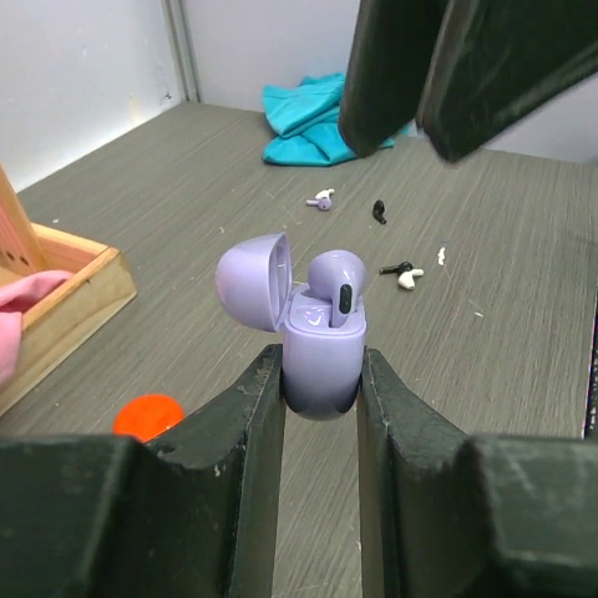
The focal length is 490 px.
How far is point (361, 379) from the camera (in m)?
0.117
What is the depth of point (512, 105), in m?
0.097
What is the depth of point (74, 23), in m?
0.682
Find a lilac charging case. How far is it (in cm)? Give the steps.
Location: (322, 355)
Edge pixels: (250, 239), (354, 396)
Span in the image = √((354 - 250)² + (396 - 239)²) = 188 px
True span ≈ 4.6 cm
Distance = focal length · true span / span in the image = 490 · 4.6 / 188 = 12.0 cm
